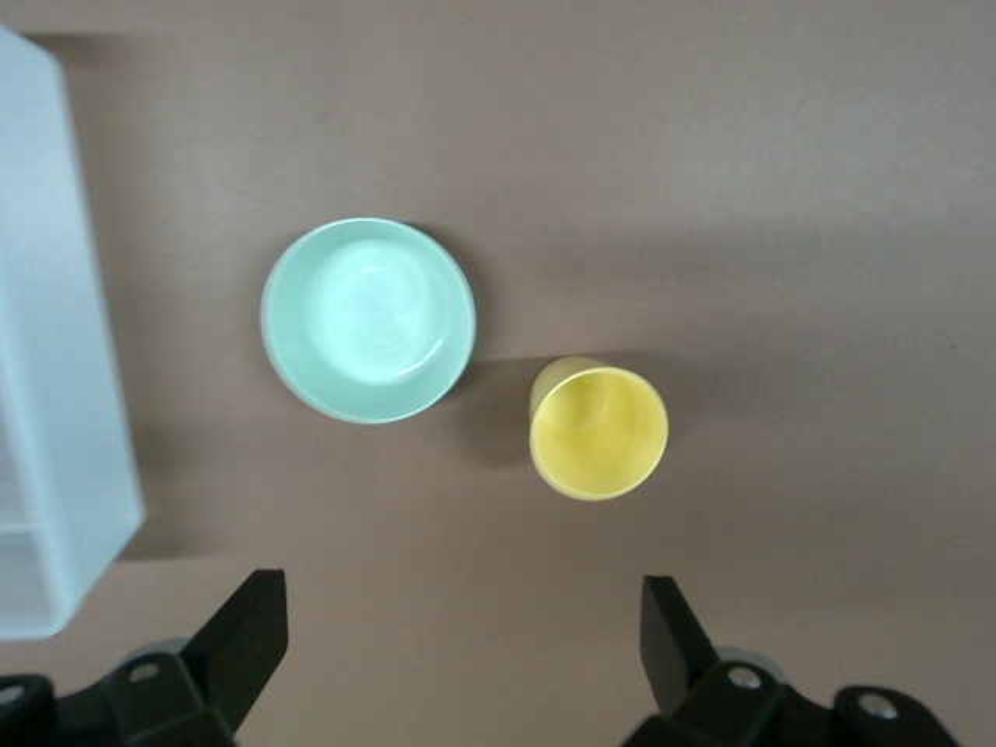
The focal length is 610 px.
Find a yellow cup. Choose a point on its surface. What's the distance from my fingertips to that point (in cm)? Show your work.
Where the fingertips would meet: pixel (465, 608), depth ≈ 16.4 cm
Yellow cup: pixel (596, 413), depth ≈ 41.2 cm
Forward = object depth - fingertip depth = 41.2 - 16.4 = 24.8 cm
Right of the fingertips ≈ 7.4 cm
Down from the fingertips ≈ -4.0 cm
Distance = √(forward² + right² + down²) = √(24.8² + 7.4² + (-4.0)²) = 26.2 cm
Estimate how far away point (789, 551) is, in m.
0.46
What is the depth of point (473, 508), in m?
0.43
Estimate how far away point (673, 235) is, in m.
0.39
